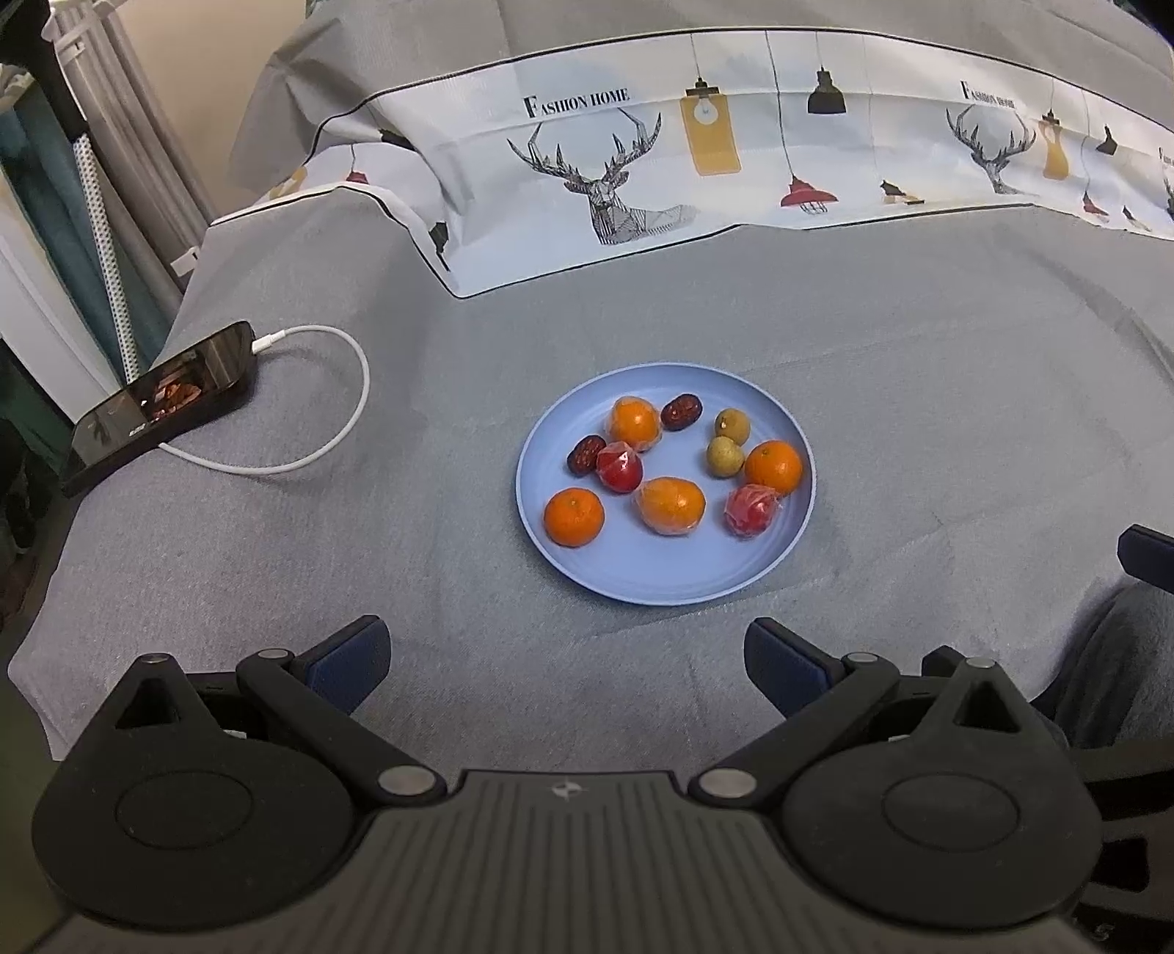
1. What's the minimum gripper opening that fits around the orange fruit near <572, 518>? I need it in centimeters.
I'd say 3.8cm.
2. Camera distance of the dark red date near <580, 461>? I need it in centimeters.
The camera is 37.1cm from the dark red date near <580, 461>.
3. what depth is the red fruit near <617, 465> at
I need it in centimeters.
Approximately 35.4cm.
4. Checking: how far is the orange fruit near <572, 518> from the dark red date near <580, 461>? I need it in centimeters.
Around 5.2cm, point to point.
